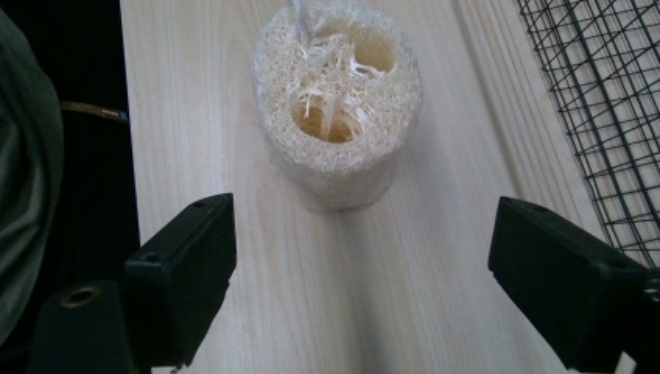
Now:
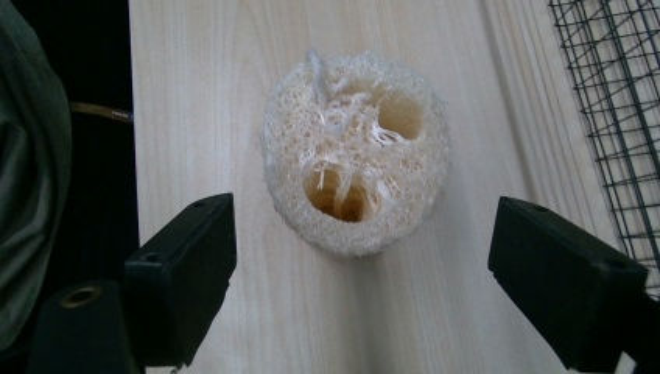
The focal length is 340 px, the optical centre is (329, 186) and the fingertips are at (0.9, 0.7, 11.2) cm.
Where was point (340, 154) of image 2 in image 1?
[322, 84]
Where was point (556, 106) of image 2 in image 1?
[520, 66]
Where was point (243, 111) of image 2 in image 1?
[232, 85]
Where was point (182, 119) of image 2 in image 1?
[175, 96]
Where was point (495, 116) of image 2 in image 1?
[466, 78]
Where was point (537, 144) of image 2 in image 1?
[505, 101]
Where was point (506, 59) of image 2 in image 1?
[472, 28]
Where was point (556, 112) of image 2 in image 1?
[520, 72]
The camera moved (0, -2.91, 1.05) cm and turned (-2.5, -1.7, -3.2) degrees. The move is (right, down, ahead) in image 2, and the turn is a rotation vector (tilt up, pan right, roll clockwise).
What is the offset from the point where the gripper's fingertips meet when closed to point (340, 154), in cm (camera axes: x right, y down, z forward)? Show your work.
Match in image 1: (322, 84)
Lens distortion: small
Corrected for the turn = (322, 84) rotated by (2.5, 1.7, 3.2) degrees = (338, 68)
Parallax in y = 68 - 154 = -86 px
Pixels from centre = 68 - 186 = -118 px
Depth = (focal length * move down - pixels from centre * move ahead) / parallax = (340 * (-2.91) - (-118) * 1.05) / (-86) = (-989.4 - (-123.9)) / (-86) = -865.5 / (-86) = 10.1 cm
Right of the camera = (x - centre x) * depth / focal length = (340 - 329) * 10.1 / 340 = 0.3 cm
Down from the camera = (y - centre y) * depth / focal length = (154 - 186) * 10.1 / 340 = -1.0 cm
Offset = (right, down, depth) - fingertips = (0.3, -1.0, 10.1) - (0.9, 0.7, 11.2) = (-0.6, -1.7, -1.1) cm
If I closed now, would that point be between the fingertips? no
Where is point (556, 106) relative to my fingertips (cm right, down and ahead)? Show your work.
Match in image 1: (520, 66)
Lens distortion: small
Corrected for the turn = (520, 66) rotated by (2.5, 1.7, 3.2) degrees = (544, 58)
Parallax in y = 58 - 106 = -48 px
Pixels from centre = 58 - 186 = -128 px
Depth = (focal length * move down - pixels from centre * move ahead) / parallax = (340 * (-2.91) - (-128) * 1.05) / (-48) = (-989.4 - (-134.4)) / (-48) = -855 / (-48) = 17.8 cm
Right of the camera = (x - centre x) * depth / focal length = (556 - 329) * 17.8 / 340 = 11.9 cm
Down from the camera = (y - centre y) * depth / focal length = (106 - 186) * 17.8 / 340 = -4.2 cm
Offset = (right, down, depth) - fingertips = (11.9, -4.2, 17.8) - (0.9, 0.7, 11.2) = (11.0, -4.9, 6.6) cm
If I closed now, would that point be between the fingertips? no
